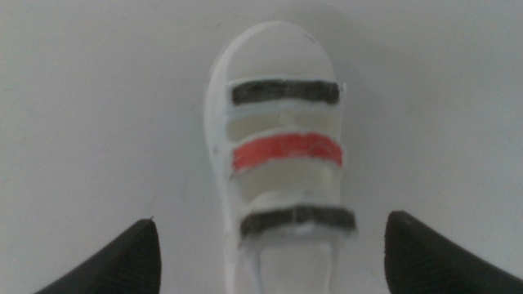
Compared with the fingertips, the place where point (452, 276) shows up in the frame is lower.
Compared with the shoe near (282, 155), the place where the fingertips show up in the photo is lower.
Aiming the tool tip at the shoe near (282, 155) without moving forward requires 0.3 centimetres to the right and 1.7 centimetres up.
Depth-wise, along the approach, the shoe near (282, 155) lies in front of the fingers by 2.7 centimetres.
